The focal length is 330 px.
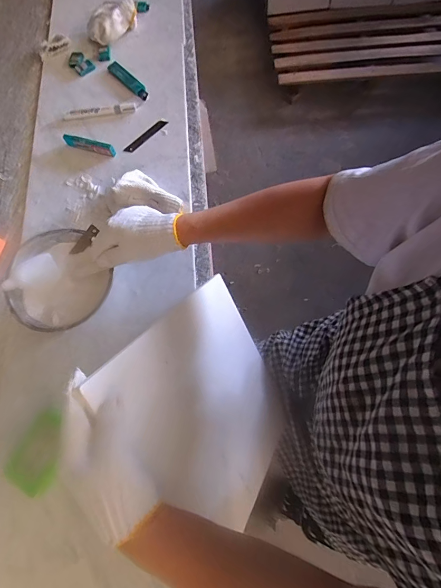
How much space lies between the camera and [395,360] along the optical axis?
0.830 feet

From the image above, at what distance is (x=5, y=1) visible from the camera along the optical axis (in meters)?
0.786

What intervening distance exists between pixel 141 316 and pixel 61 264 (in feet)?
0.506

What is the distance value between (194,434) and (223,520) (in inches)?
4.40

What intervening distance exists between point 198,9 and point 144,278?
1.904 m

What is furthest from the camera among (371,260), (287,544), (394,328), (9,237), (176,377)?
(287,544)

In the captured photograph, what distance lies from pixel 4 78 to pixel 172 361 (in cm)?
74.1

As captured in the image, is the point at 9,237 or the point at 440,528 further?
the point at 9,237

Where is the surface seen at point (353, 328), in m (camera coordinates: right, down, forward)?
(0.127, 0.033, 0.311)

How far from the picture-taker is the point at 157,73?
2.237 ft

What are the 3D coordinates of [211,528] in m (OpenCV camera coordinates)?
(-0.009, 0.225, 0.313)

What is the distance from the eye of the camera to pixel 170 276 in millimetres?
547

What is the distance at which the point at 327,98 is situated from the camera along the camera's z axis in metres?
1.635

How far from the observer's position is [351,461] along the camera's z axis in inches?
10.73

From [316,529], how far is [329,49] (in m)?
1.985

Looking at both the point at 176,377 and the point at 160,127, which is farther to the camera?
the point at 160,127

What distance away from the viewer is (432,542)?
0.201m

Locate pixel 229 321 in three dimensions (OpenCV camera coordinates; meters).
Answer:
(0.015, 0.046, 0.548)

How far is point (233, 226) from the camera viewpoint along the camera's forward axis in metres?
0.415

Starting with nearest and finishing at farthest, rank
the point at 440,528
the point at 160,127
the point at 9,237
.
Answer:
the point at 440,528
the point at 9,237
the point at 160,127

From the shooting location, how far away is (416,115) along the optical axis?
1.645 meters

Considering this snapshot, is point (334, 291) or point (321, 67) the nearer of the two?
point (334, 291)

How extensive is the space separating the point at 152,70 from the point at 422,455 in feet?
2.590
